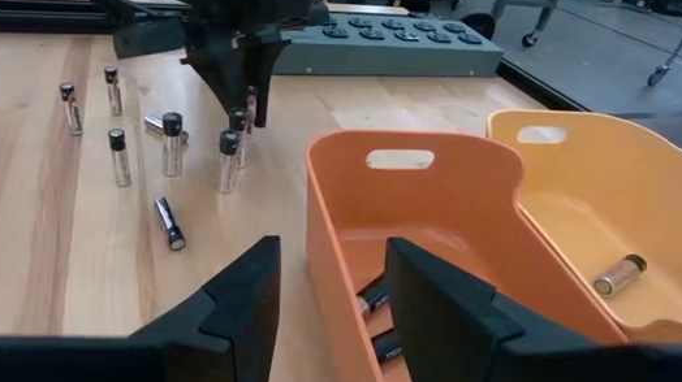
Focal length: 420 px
If the jaws kept going straight ahead, would they pass within 32 millimetres of the grey power strip?
(1) Yes
(2) No
=> 2
Estimate how far the silver-and-black battery at 176,239 sits to the left or right of the gripper tips.
(1) 85 millimetres to the left
(2) 85 millimetres to the right
=> 1
Say how far the tool tip is from the orange bin at 441,205.
(1) 204 millimetres
(2) 76 millimetres
(3) 335 millimetres
(4) 124 millimetres
=> 1
how much further does the gripper need to advance to be level with the grey power strip
(1) 280 millimetres
(2) 181 millimetres
(3) 432 millimetres
(4) 117 millimetres
=> 3
